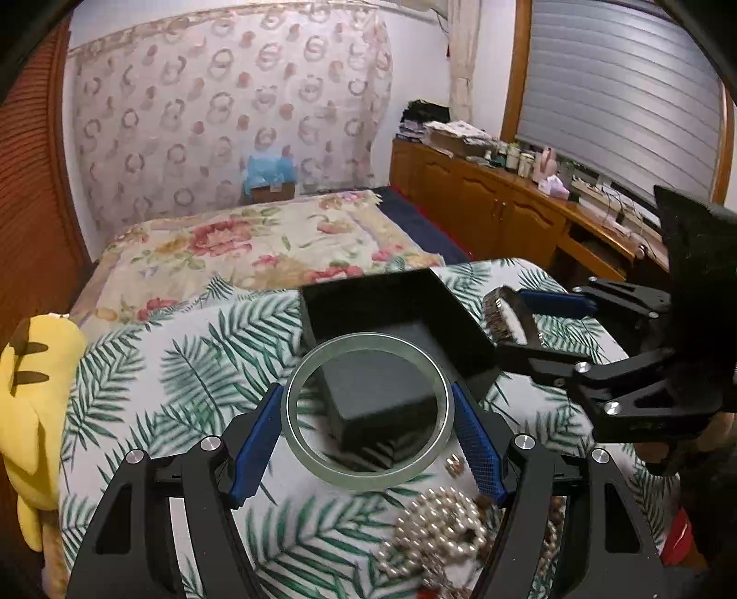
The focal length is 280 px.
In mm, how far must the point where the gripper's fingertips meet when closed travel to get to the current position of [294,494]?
104

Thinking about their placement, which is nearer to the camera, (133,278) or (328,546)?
(328,546)

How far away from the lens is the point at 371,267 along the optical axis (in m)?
0.871

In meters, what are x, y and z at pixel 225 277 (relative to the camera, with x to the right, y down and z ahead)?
(-0.436, -0.110, 0.779)

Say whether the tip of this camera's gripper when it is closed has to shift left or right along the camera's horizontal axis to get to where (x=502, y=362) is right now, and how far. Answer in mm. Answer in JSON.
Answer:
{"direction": "right", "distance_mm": 72}

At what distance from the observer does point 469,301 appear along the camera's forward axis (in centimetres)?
33.2

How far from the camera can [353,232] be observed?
1.058 metres

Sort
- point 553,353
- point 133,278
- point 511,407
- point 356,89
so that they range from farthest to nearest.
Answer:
1. point 356,89
2. point 133,278
3. point 511,407
4. point 553,353

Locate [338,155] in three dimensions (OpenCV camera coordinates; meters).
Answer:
(-0.222, -1.161, 1.849)

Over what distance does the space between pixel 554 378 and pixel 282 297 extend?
267 millimetres

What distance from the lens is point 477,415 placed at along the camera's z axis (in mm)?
89

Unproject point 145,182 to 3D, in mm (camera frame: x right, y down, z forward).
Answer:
(-1491, -878, 1303)

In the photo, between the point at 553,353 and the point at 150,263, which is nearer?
the point at 553,353

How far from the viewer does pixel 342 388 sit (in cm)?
21.9

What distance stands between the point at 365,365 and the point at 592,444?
0.241 metres

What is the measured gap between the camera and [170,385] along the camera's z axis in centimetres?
20.3

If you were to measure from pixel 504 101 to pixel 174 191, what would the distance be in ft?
7.675

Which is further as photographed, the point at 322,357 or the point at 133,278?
the point at 133,278

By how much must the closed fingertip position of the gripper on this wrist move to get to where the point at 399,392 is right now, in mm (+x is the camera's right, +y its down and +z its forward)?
(25, 29, 91)

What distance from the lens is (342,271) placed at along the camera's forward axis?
834 mm

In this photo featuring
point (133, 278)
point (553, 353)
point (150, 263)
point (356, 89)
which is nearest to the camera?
point (553, 353)

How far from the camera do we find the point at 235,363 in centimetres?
23.3

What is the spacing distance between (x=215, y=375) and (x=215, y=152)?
189.4 cm

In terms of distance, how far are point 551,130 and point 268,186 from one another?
1882 millimetres

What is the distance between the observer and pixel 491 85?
1.387m

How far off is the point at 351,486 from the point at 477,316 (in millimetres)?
267

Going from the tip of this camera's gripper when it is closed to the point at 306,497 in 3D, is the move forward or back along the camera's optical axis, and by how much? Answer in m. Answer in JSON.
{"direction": "forward", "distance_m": 0.028}
